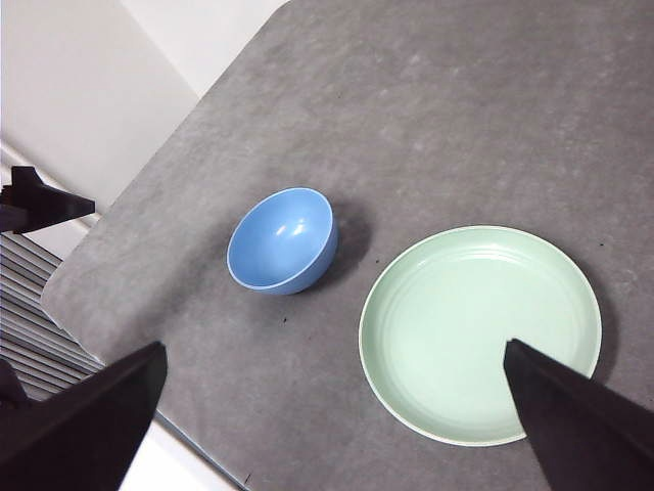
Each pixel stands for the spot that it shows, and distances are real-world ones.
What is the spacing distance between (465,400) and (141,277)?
48.1cm

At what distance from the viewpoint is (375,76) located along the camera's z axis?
2.257ft

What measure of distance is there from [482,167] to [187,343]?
0.398m

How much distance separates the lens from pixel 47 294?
29.16 inches

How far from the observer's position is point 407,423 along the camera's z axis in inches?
14.82

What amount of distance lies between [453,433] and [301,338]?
182mm

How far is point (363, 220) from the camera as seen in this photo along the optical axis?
0.542 metres

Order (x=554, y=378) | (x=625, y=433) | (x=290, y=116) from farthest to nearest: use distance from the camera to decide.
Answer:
1. (x=290, y=116)
2. (x=554, y=378)
3. (x=625, y=433)

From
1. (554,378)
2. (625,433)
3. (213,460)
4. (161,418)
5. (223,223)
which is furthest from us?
(223,223)

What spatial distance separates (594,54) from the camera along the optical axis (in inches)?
20.79

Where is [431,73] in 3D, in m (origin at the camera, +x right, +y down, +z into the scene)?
(0.133, -0.236, 0.636)

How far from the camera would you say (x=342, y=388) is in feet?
1.425

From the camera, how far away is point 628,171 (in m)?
0.432

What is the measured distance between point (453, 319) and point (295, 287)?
0.522 feet

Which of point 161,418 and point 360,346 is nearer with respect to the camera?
point 360,346

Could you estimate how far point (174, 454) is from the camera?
1.562 feet

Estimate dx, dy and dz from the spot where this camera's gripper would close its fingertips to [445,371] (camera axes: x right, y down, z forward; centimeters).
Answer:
(9.3, 8.0, 27.4)

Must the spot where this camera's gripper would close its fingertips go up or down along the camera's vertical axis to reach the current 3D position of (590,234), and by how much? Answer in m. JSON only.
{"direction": "up", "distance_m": 0.038}

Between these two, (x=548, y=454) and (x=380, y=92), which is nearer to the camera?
(x=548, y=454)

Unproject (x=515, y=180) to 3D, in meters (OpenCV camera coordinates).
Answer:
(0.187, -0.066, 0.480)

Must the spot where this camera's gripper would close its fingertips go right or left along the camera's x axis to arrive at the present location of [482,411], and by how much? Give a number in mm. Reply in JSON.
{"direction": "right", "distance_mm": 117}

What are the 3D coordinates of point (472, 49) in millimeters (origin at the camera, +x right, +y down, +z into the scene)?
(186, -263, 626)

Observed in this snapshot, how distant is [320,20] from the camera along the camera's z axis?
0.860m

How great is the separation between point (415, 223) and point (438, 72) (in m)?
0.251

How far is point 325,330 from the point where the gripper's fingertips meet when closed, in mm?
360

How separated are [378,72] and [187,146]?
357 mm

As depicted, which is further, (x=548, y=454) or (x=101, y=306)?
(x=101, y=306)
